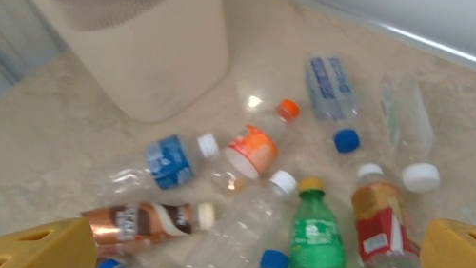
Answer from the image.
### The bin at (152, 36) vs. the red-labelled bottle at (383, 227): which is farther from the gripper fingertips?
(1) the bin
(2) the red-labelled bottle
1

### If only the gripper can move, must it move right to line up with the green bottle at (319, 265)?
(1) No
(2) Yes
2

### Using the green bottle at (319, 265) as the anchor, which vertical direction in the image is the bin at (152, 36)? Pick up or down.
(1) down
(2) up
2

